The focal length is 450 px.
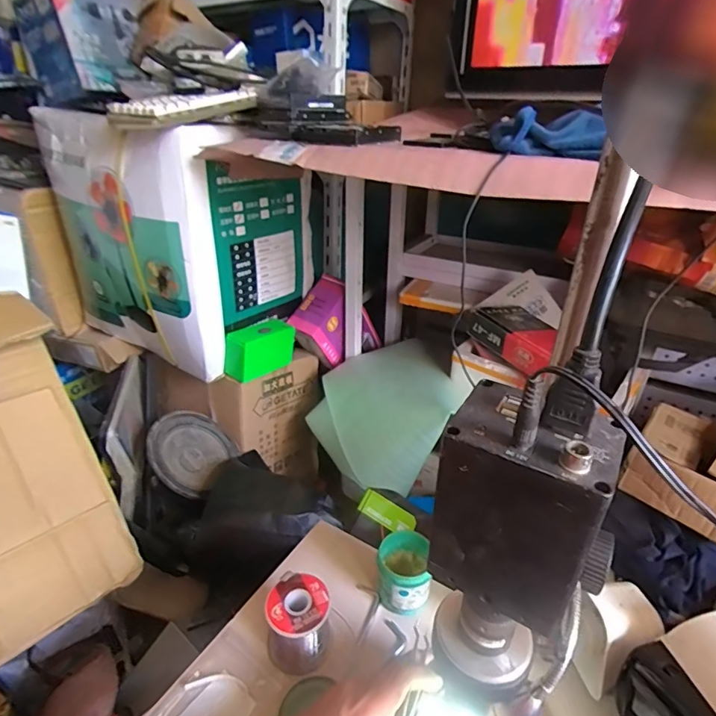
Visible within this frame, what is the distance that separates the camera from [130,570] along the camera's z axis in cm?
69.9

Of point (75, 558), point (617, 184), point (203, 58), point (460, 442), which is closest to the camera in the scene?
point (460, 442)

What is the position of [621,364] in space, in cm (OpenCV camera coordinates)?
(52.8, 1.3, 90.2)

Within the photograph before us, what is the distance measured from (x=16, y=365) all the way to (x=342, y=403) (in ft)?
2.051

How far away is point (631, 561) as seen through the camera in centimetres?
83.5

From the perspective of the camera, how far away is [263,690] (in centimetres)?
44.0

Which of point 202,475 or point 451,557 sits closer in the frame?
point 451,557

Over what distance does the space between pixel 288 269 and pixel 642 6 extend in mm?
848

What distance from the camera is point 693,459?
83.6 cm

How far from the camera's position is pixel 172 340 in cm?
99.1

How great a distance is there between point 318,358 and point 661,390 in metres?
0.965

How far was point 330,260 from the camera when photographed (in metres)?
1.199

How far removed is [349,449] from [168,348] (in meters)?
0.473

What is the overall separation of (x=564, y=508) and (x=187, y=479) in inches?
35.04

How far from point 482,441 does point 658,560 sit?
0.873 m

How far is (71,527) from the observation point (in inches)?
27.27

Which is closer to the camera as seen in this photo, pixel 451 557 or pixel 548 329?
pixel 451 557

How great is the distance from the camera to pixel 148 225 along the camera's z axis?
821 millimetres

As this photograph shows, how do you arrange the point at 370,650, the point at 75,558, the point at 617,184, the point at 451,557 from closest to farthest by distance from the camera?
the point at 451,557 < the point at 617,184 < the point at 370,650 < the point at 75,558

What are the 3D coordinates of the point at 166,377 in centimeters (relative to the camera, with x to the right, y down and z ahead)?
(-49.9, 5.0, 118.4)

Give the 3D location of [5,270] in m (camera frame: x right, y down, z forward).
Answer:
(-0.858, -0.213, 1.103)

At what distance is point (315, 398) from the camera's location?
1.190 m

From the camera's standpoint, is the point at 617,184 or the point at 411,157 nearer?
the point at 617,184
